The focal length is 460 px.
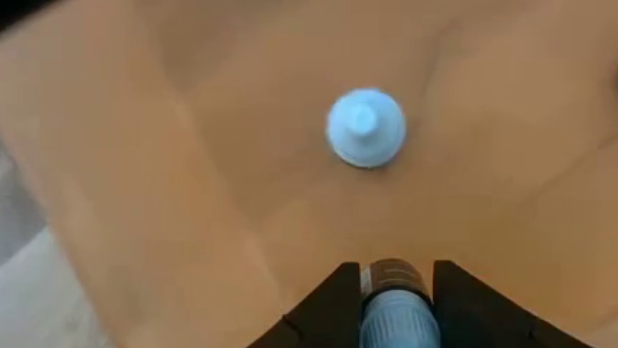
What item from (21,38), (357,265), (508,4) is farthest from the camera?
(21,38)

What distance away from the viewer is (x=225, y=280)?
152 mm

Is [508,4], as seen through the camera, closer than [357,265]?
No

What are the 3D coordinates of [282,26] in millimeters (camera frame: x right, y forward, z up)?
(-8, 150, 47)

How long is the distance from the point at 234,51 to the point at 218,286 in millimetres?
76

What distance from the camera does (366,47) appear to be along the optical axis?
0.480ft

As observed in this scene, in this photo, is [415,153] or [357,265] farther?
[415,153]

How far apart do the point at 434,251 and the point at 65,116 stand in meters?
0.128

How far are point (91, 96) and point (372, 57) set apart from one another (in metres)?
0.091

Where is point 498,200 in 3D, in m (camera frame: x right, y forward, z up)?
(0.061, 0.142, -0.008)

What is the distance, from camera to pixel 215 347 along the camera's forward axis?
154 millimetres

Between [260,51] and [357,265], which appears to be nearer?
[357,265]

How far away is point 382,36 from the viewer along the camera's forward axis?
0.478ft

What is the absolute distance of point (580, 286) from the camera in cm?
13.9

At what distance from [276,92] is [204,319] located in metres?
0.078

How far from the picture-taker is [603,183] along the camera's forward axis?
0.137m

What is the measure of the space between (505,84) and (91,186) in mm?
137

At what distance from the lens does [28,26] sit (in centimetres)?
16.0

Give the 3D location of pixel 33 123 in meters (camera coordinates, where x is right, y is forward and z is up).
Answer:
(-0.089, 0.160, 0.016)

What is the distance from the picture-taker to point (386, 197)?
14.6 centimetres

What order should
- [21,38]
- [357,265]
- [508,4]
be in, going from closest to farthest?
[357,265], [508,4], [21,38]

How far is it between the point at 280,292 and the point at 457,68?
9.2cm

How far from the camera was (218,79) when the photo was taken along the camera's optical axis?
15.2 centimetres
